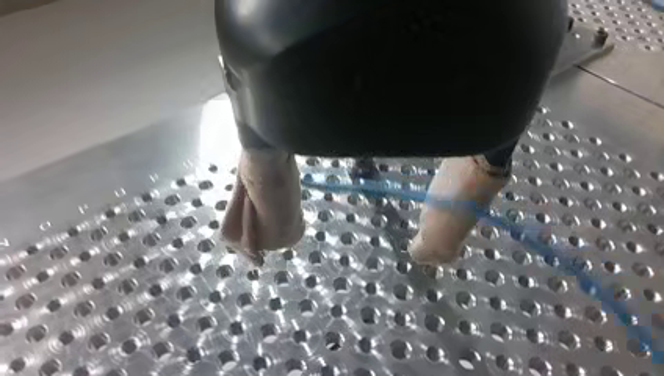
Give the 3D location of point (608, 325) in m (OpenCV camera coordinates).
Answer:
(0.118, 0.053, 0.209)

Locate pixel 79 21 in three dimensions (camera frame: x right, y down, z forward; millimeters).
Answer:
(-226, -159, 417)

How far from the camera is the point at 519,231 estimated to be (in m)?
0.246

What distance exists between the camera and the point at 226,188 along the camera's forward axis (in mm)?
269

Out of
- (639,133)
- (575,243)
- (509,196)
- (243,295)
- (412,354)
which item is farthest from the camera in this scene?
(639,133)

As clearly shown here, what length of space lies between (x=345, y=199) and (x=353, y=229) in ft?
0.073

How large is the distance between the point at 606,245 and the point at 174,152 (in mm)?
246

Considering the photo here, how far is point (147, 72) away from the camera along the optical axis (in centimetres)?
35.8

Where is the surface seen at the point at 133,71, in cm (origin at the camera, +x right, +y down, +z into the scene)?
(-15.4, -9.9, 36.1)

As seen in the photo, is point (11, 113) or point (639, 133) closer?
point (639, 133)

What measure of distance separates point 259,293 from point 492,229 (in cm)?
12.4

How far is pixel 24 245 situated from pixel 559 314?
0.260 meters

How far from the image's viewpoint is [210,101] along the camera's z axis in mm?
329

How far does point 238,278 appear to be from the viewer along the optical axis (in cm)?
22.7

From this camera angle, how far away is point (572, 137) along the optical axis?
30.0cm

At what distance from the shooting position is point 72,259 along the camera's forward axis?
23.5 centimetres

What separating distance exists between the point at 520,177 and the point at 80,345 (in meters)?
0.238

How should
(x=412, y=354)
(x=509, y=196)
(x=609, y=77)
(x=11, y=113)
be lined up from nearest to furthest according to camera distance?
(x=412, y=354) → (x=509, y=196) → (x=11, y=113) → (x=609, y=77)

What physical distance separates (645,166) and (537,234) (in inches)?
3.67

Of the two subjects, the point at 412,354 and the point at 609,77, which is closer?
the point at 412,354

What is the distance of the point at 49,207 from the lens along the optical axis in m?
0.259

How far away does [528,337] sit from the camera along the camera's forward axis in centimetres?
20.5

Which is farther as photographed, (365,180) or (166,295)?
(365,180)
